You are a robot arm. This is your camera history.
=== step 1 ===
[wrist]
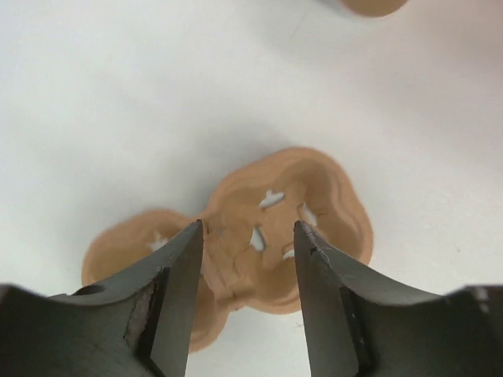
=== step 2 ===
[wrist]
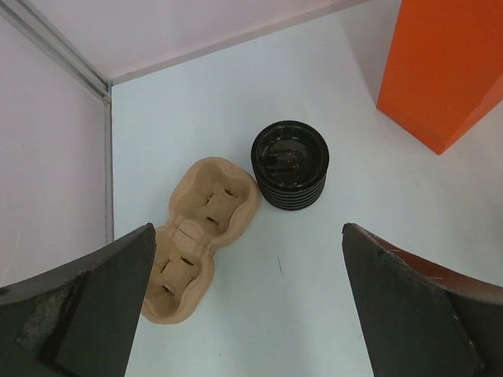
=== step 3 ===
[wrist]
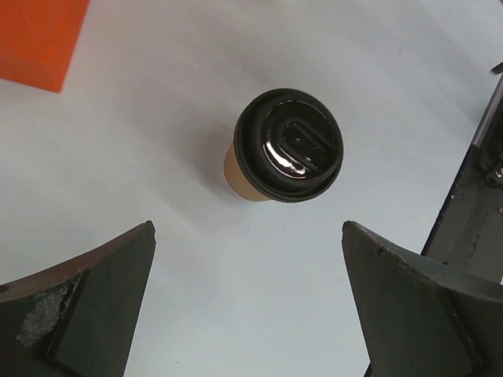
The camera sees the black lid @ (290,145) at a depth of twenty-four centimetres.
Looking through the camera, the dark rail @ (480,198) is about forty-four centimetres away.
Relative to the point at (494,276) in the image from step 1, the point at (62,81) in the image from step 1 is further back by four centimetres.
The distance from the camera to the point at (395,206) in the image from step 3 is thirty-nine centimetres.
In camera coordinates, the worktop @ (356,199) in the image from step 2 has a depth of forty-three centimetres.
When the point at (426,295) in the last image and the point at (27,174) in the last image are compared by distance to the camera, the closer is the point at (426,295) in the last image.
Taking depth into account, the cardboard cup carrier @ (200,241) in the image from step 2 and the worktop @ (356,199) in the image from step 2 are twenty-one centimetres apart.
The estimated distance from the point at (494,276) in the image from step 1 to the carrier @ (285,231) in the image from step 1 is seventeen centimetres.
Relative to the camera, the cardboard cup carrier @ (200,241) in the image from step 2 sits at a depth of thirty-nine centimetres.
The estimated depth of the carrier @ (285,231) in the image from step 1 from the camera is twenty-six centimetres.
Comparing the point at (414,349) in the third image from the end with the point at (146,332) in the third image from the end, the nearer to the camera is the point at (414,349) in the third image from the end.
